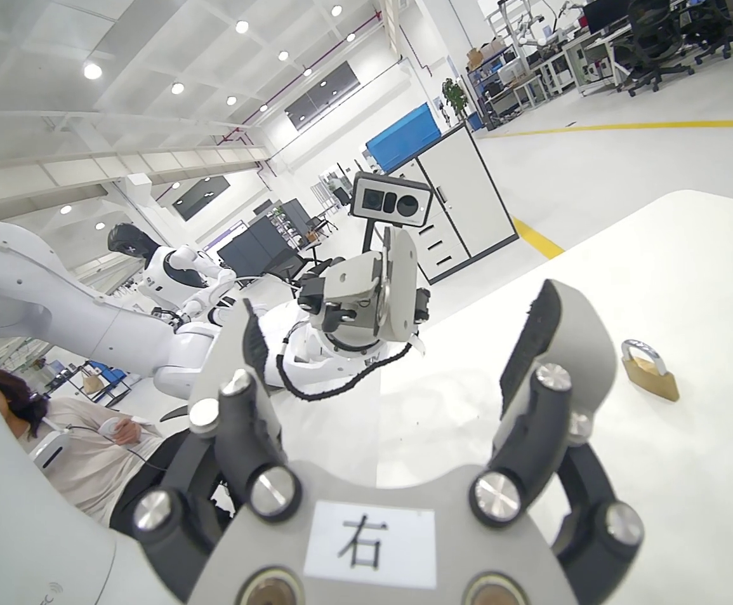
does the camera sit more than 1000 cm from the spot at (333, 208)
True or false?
false

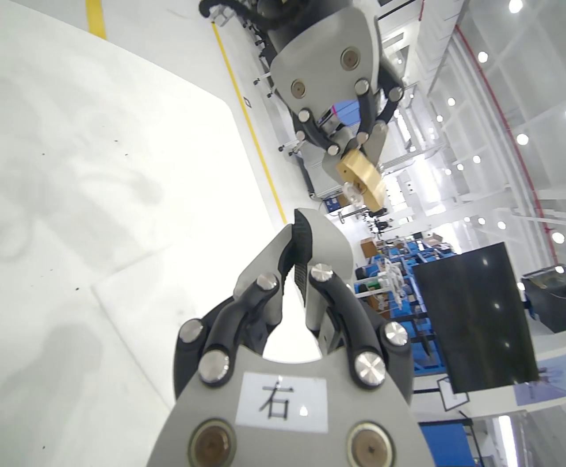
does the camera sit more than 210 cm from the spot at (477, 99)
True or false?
true

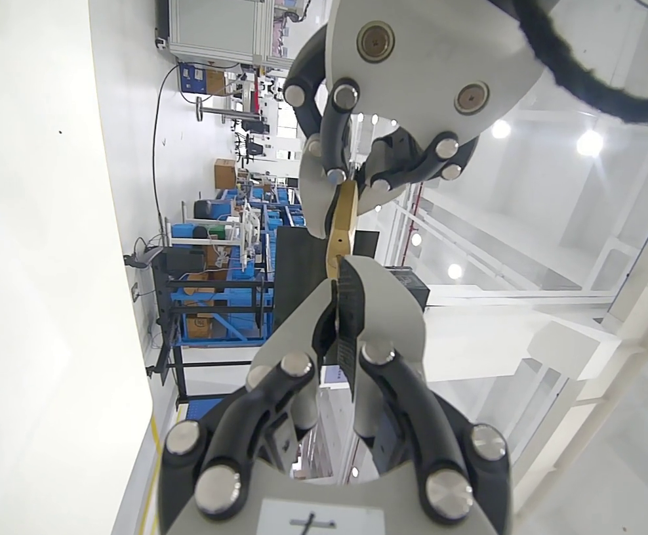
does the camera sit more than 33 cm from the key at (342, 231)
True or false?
false

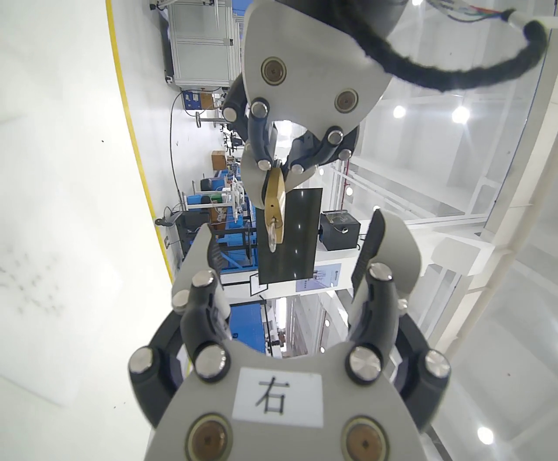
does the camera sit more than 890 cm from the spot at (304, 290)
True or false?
false

